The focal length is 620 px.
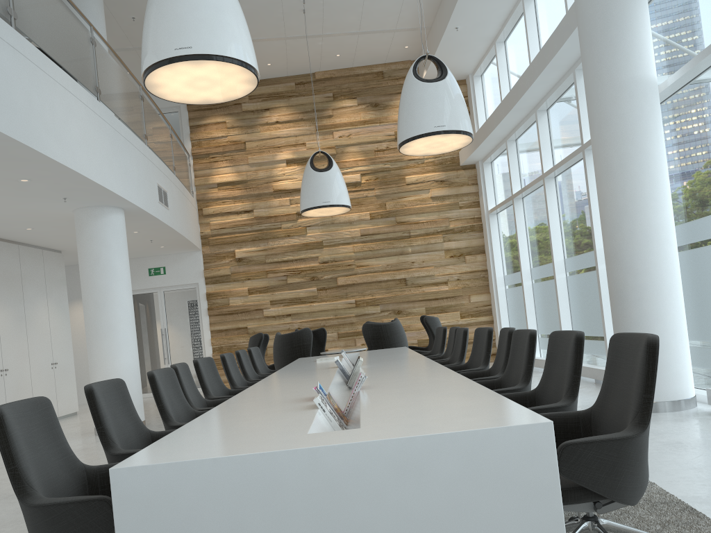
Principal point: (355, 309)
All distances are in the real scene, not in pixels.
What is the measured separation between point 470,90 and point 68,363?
32.1 ft

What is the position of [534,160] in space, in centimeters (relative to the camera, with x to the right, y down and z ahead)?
(309, -257, 1064)

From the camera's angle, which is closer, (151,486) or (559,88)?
(151,486)

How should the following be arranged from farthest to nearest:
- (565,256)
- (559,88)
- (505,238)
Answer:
1. (505,238)
2. (565,256)
3. (559,88)

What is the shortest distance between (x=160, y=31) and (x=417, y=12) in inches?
322

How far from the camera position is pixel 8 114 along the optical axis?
17.8 ft

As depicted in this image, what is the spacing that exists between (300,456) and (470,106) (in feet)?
40.9

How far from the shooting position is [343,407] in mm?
3995

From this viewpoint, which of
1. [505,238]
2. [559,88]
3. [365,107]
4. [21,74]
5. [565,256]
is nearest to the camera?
[21,74]

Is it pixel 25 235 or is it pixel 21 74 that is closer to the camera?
pixel 21 74

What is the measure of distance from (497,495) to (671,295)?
14.9 feet

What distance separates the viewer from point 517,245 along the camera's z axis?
11.5 metres

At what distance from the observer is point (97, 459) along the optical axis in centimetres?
649

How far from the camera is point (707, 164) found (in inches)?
229

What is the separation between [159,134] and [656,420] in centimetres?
882

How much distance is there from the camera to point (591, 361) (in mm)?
9193

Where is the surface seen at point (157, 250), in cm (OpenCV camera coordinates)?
(-413, -123, 1283)

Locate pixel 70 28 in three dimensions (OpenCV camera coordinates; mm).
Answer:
(-3262, -3218, 7047)

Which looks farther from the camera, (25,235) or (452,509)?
(25,235)

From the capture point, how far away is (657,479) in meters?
3.74

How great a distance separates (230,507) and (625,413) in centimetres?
157

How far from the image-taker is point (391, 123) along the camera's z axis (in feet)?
43.8

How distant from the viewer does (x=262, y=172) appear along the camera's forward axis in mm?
13490
